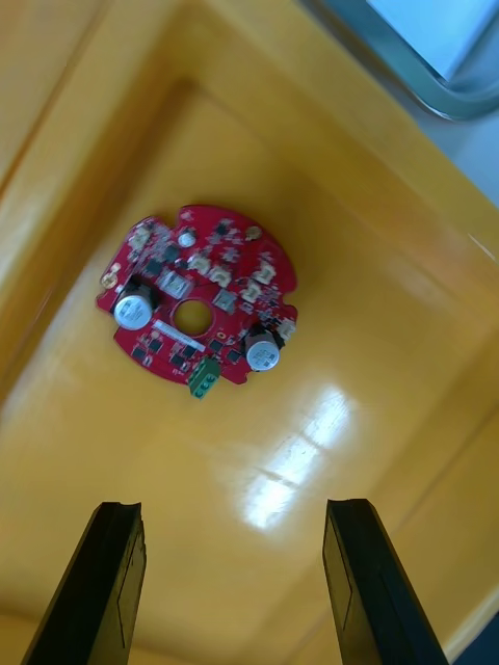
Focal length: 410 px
### Checking: how far is the round red circuit board at (198, 302) from my camera right now? In cm, please.
19.5 cm

### Estimate the distance between the camera and the point at (179, 464). In cm, please.
22.9 cm

### Give me the depth of the point at (429, 245). In cm, please.
20.3 cm

### What's the camera depth reading for the point at (131, 219)? In cm, please.
18.4 cm

### Which is closer to where the photo was taken from, the point at (442, 478) or the point at (313, 266)?
The point at (313, 266)

### What's the range from the camera to the point at (180, 599)? In cm, please.
26.0 cm

### Work out how far the point at (360, 53) is from the camera's viewpoint. In cm, please.
18.1 cm

